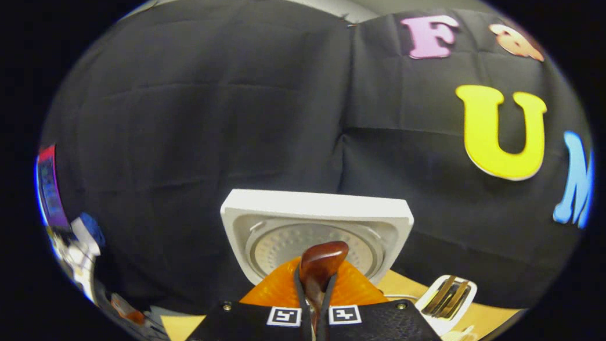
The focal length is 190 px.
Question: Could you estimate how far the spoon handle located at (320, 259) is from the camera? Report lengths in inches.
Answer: 3.6

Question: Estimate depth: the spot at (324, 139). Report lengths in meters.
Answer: 0.690

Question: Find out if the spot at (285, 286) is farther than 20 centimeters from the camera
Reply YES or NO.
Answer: NO

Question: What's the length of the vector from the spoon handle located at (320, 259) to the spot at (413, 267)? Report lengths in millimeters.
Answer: 697

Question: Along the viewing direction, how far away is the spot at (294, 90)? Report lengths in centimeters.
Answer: 71.0

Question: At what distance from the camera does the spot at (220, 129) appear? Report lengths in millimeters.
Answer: 596

